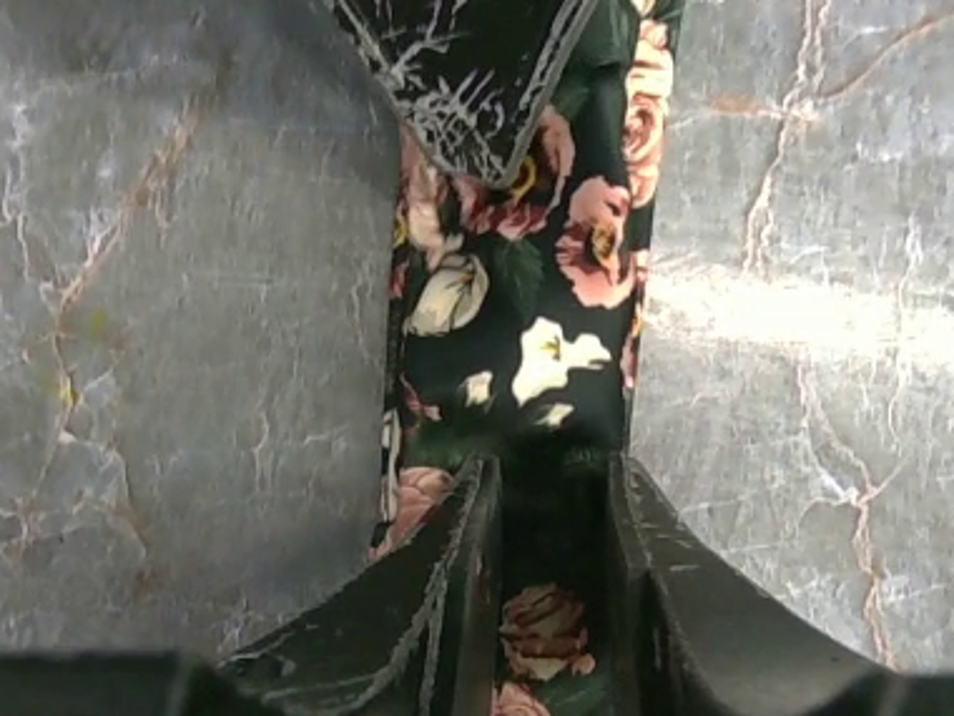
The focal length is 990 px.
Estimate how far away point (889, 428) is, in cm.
17.5
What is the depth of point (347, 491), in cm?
16.3
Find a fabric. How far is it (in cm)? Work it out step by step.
Pixel: (518, 282)
Edges: (395, 250), (644, 279)
Size in pixels = sqrt((644 - 395)**2 + (279 - 250)**2) = 251 px
True size ~ 3.9 cm
Distance = focal length * true size / size in pixels = 990 * 3.9 / 251 = 15.4 cm
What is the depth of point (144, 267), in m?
0.162
